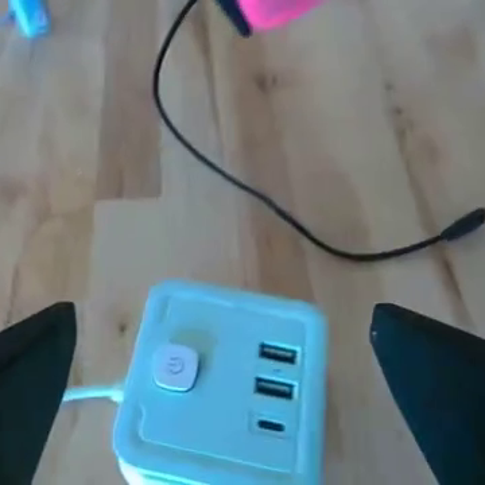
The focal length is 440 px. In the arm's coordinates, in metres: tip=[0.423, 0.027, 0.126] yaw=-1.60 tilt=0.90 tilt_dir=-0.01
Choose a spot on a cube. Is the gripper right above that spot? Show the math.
Cube: pixel (221, 380)
Where the gripper would land: (214, 373)
Gap right in the image ≈ 0.002 m
Gap up in the image ≈ -0.002 m
Image right, in the arm's axes = (cos(yaw), sin(yaw)) = (cos(-1.60), sin(-1.60)) = (-0.029, -1.000)
Image up, in the arm's axes = (-sin(yaw), cos(yaw)) = (1.000, -0.029)
Move = gap right × image right + gap up × image up = 0.002 × (-0.029, -1.000) + (-0.002) × (1.000, -0.029) = (-0.002, -0.002) m
New position = tip + move = (0.423, 0.027) + (-0.002, -0.002) = (0.421, 0.025) m
Distance to move = √((-0.002)² + (-0.002)²) = 0.003 m
Lined up (within 0.02 m)? 0.003 < 0.02, so yes
